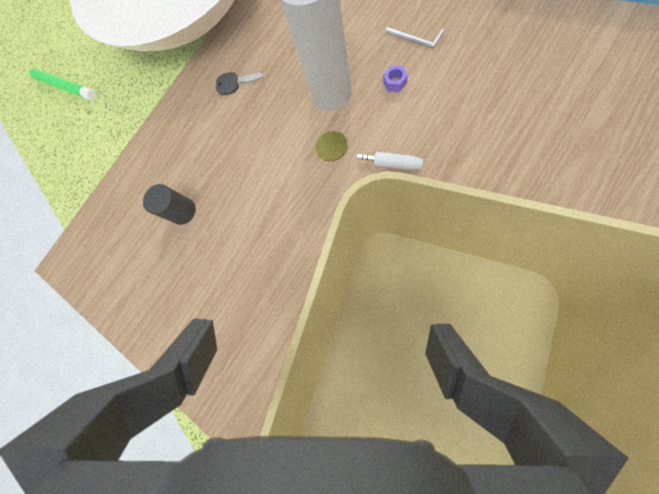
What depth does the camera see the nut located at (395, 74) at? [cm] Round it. 22 centimeters
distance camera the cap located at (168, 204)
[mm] 201 millimeters
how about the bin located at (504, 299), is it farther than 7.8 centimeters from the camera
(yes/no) Yes
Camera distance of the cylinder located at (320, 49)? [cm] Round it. 17 centimeters
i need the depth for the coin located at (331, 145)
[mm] 217 millimeters
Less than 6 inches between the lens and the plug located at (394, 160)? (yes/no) No
